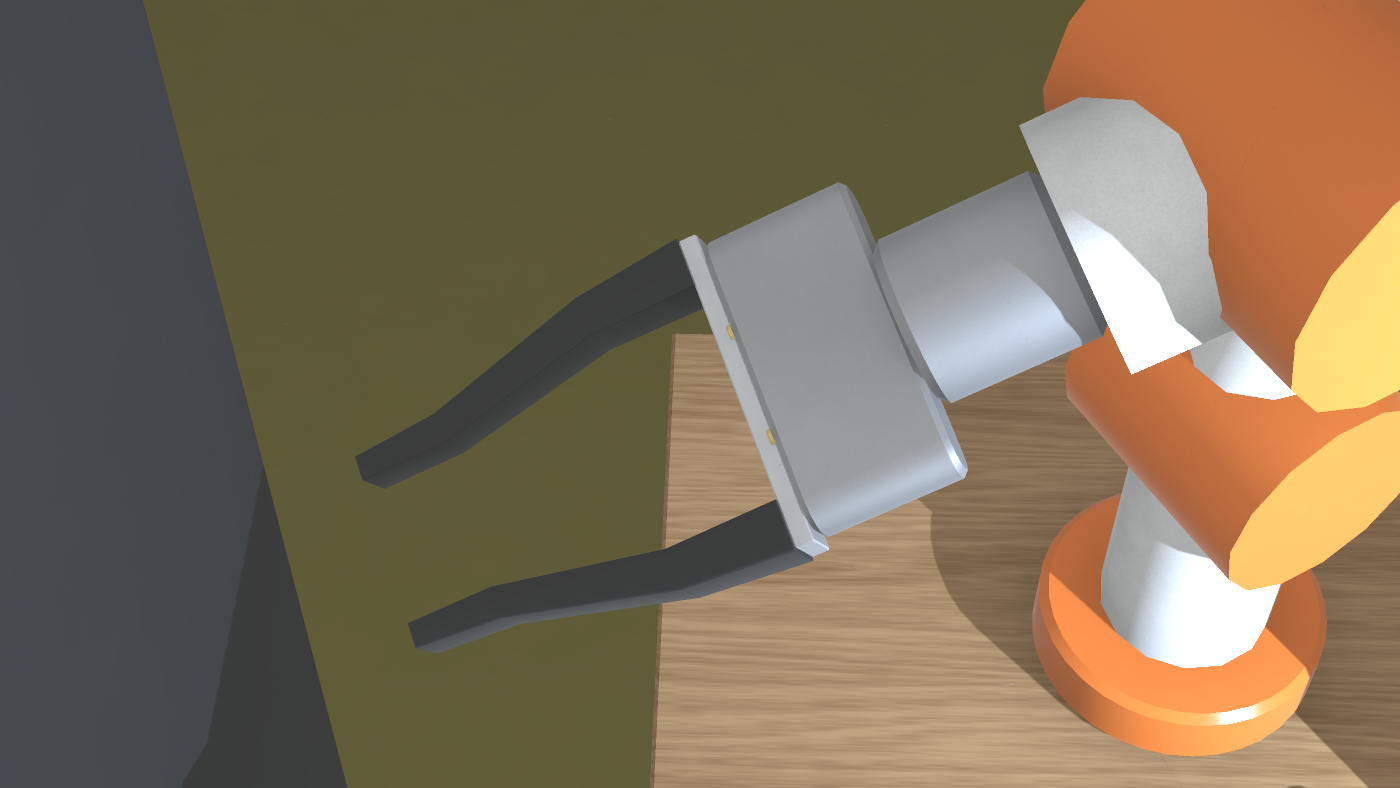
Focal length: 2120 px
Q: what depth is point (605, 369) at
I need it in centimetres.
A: About 201.9 cm from the camera.
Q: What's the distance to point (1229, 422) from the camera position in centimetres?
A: The camera is 83.2 cm from point (1229, 422).
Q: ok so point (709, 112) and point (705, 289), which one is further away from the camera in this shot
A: Looks like point (709, 112).
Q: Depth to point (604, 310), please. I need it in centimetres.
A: The depth is 63.3 cm.
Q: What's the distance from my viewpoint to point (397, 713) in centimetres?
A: Roughly 177.9 cm.
